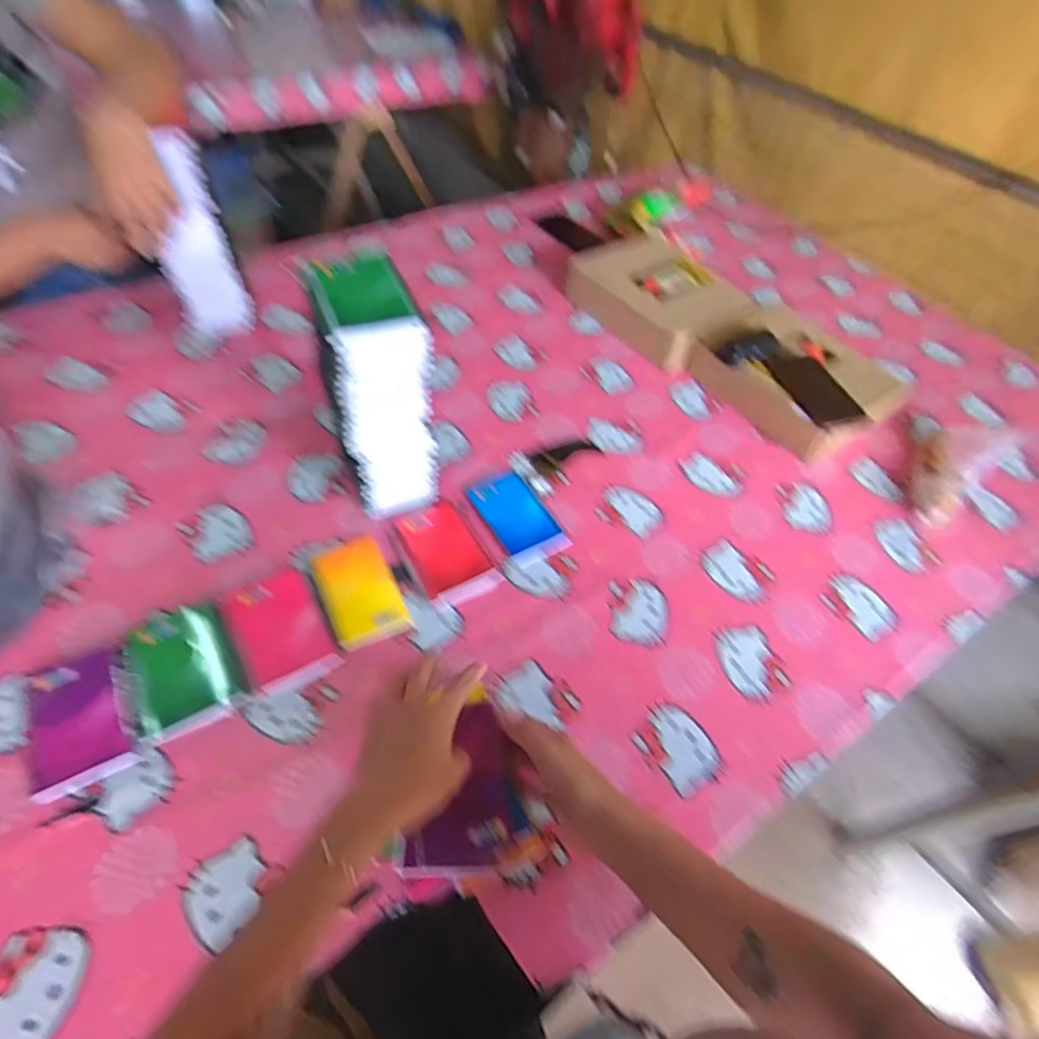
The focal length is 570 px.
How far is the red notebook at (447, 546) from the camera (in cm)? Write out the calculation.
Edge pixels: (422, 510), (469, 599)
Actual size ≈ 12.5 cm
Size in pixels = sqrt((469 - 422)^2 + (599 - 510)^2) = 101 px
Depth = focal length * actual size / size in pixels = 570 * 12.5 / 101 = 70.5 cm
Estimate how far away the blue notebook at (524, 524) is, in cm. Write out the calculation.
Edge pixels: (488, 478), (546, 557)
Actual size ≈ 13.0 cm
Size in pixels = sqrt((546 - 488)^2 + (557 - 478)^2) = 98 px
Depth = focal length * actual size / size in pixels = 570 * 13.0 / 98 = 75.6 cm
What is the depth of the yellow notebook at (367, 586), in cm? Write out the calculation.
Edge pixels: (339, 544), (377, 640)
Actual size ≈ 12.1 cm
Size in pixels = sqrt((377 - 339)^2 + (640 - 544)^2) = 103 px
Depth = focal length * actual size / size in pixels = 570 * 12.1 / 103 = 67.0 cm
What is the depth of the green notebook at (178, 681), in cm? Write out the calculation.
Edge pixels: (128, 691), (234, 648)
Actual size ≈ 12.0 cm
Size in pixels = sqrt((234 - 128)^2 + (691 - 648)^2) = 114 px
Depth = focal length * actual size / size in pixels = 570 * 12.0 / 114 = 60.0 cm
